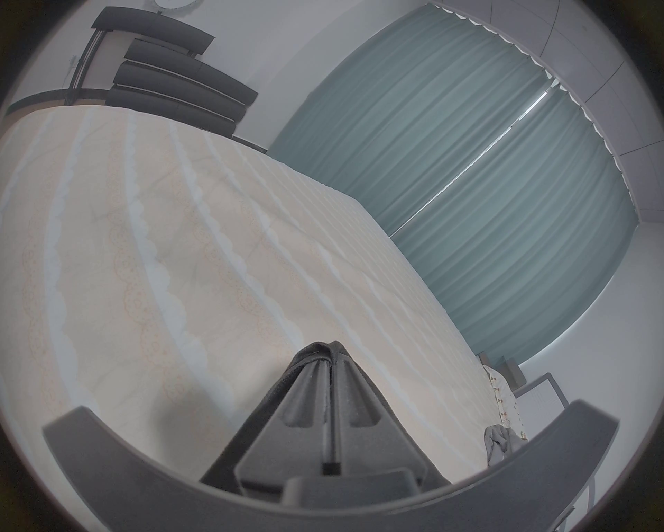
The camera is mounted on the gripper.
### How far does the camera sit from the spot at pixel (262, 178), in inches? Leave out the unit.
13

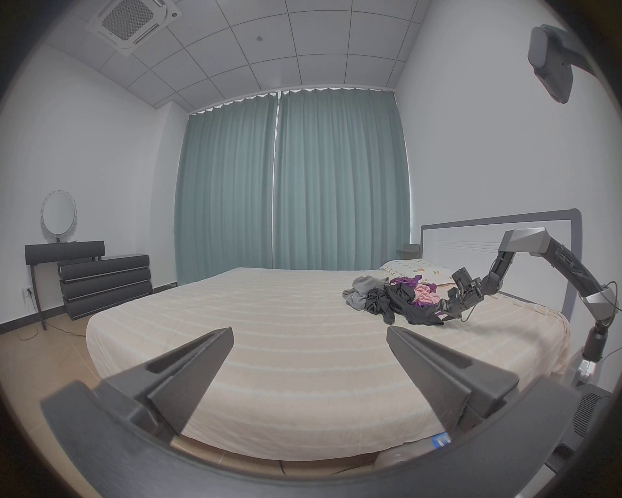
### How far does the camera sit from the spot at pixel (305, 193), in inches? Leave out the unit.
77

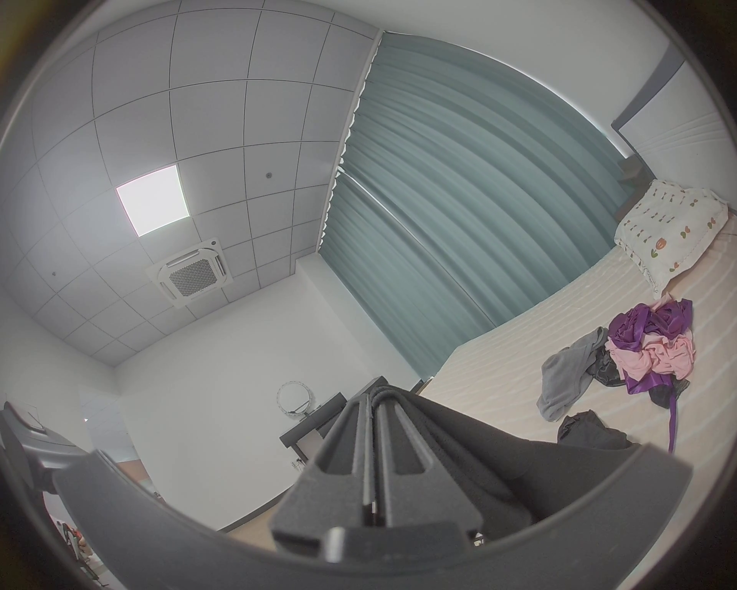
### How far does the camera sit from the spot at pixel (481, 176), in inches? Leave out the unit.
50

